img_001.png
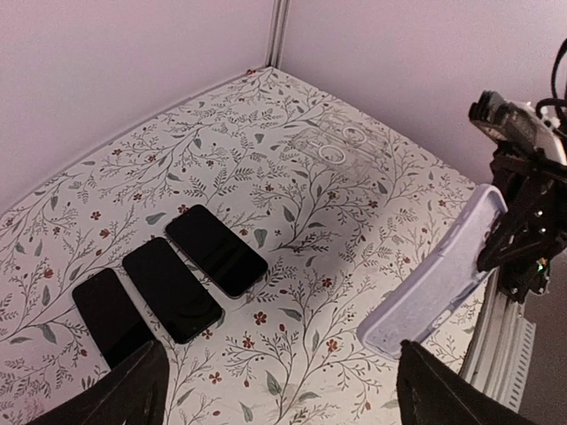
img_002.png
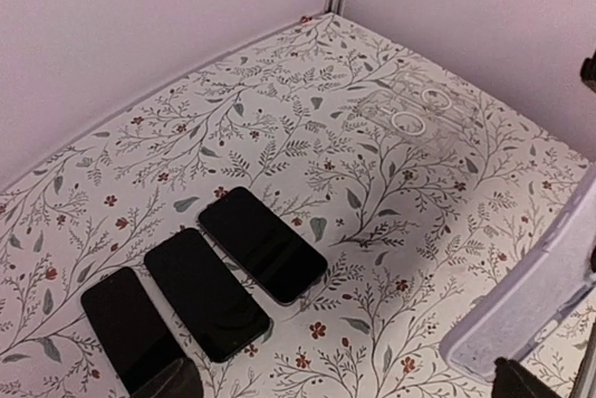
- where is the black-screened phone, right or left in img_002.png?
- left
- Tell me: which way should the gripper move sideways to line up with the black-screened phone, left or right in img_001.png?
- left
